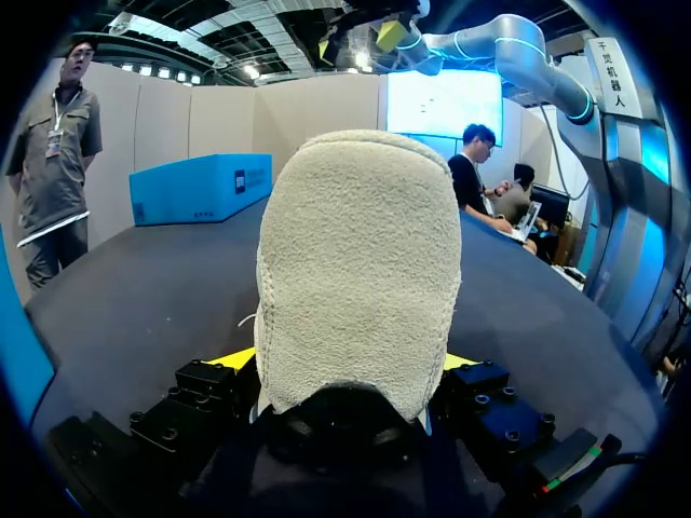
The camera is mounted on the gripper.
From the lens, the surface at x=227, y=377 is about 6.2 centimetres away.
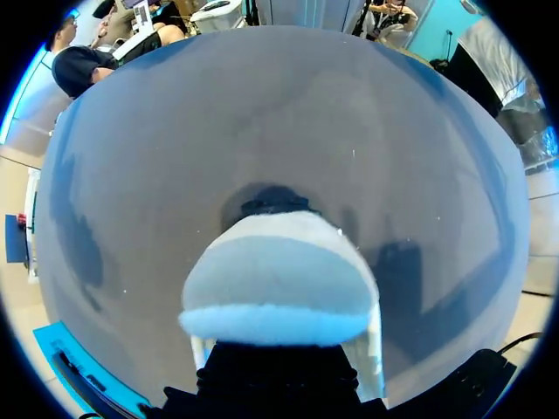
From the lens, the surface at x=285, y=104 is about 15.6 centimetres away.
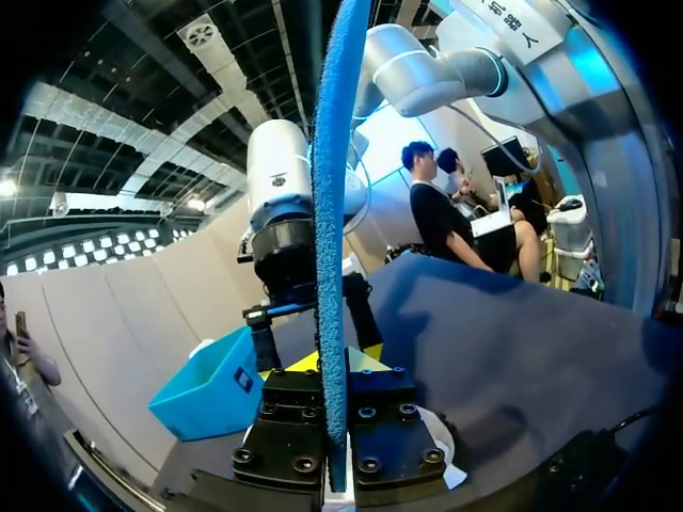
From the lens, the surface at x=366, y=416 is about 6.2 centimetres away.
